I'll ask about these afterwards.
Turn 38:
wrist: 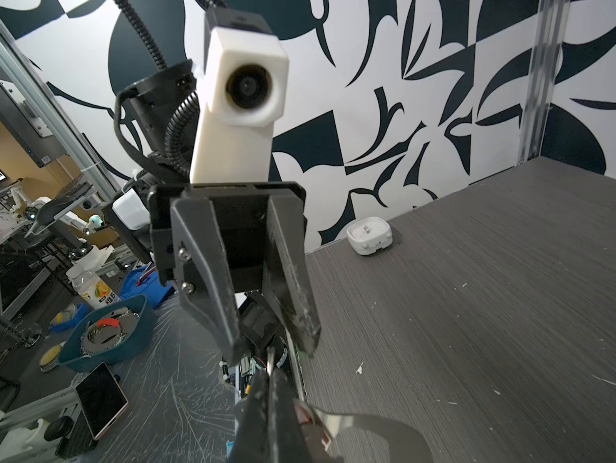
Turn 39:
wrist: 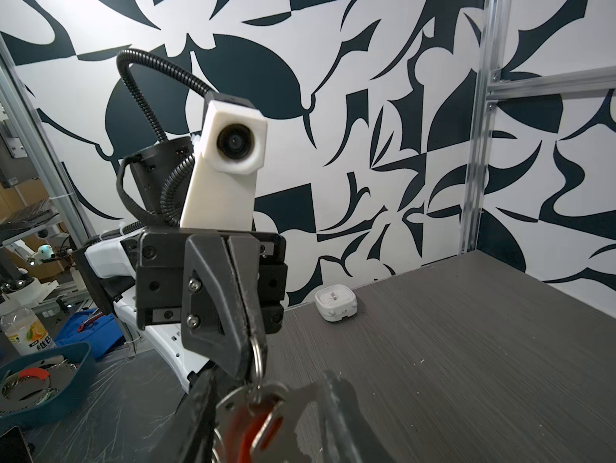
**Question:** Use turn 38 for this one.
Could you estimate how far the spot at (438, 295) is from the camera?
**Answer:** 52.1 centimeters.

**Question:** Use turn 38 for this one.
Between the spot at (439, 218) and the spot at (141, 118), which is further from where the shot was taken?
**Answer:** The spot at (439, 218).

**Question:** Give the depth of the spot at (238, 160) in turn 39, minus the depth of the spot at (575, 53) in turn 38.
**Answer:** -49.3 centimeters.

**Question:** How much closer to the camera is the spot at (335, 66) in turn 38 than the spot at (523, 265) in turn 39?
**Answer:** 19.1 centimeters.

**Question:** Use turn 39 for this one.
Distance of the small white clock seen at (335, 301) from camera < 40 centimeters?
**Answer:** No.

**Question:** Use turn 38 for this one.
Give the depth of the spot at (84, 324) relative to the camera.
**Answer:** 65.3 centimeters.

